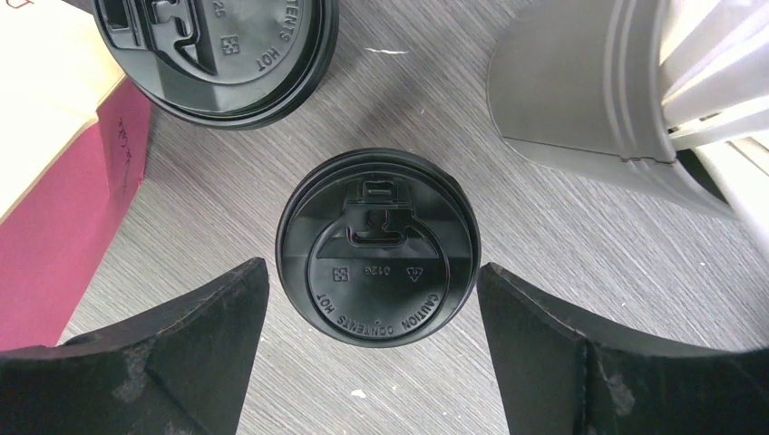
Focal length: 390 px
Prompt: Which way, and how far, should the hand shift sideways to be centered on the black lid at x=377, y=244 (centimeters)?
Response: 0.2 right

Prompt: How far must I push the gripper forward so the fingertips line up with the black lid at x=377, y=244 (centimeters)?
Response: 1.3

